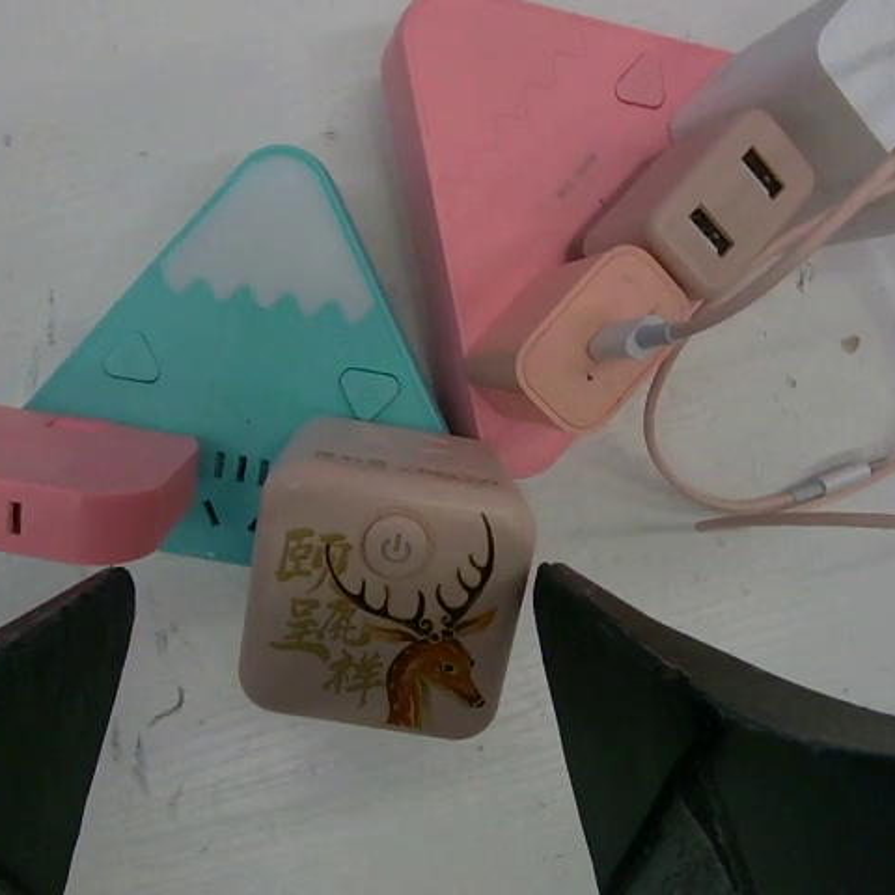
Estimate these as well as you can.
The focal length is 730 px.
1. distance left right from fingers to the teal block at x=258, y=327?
22 mm to the left to line up with the teal block at x=258, y=327.
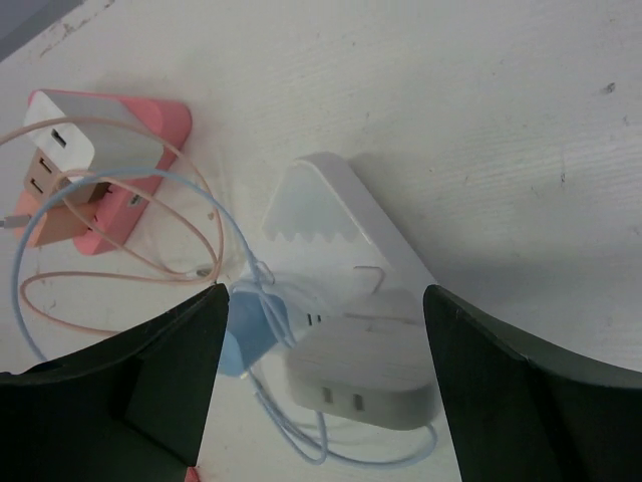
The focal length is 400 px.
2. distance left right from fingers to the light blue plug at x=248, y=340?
40 mm to the left to line up with the light blue plug at x=248, y=340.
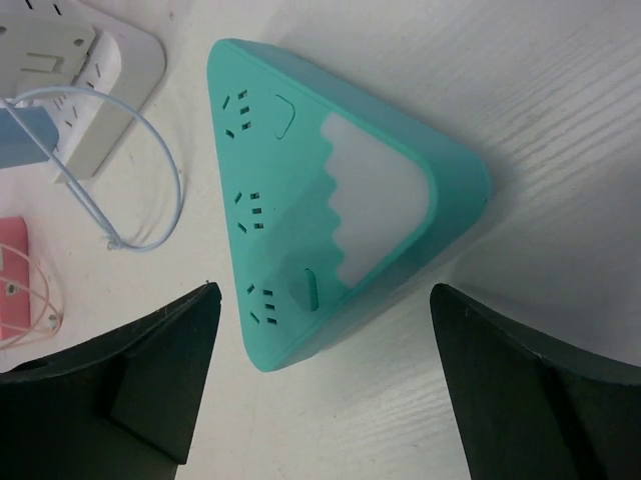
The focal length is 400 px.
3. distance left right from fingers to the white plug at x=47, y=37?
143 mm to the left to line up with the white plug at x=47, y=37.
